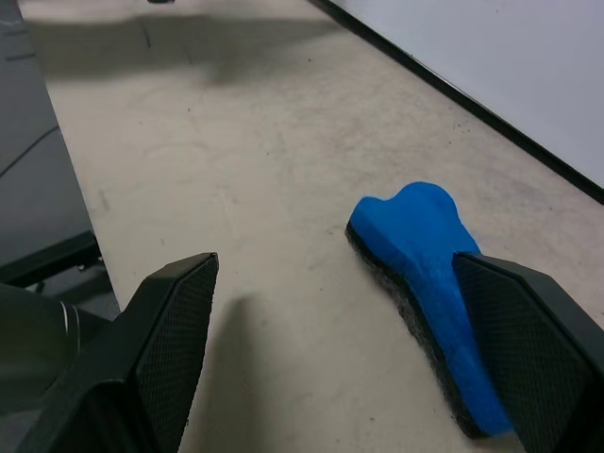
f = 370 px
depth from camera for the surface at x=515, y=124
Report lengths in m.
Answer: 0.181 m
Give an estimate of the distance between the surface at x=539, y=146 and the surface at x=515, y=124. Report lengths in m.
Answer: 0.016 m
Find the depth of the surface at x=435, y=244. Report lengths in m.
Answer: 0.113 m
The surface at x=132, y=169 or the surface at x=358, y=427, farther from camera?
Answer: the surface at x=132, y=169
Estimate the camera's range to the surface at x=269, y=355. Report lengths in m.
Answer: 0.108 m
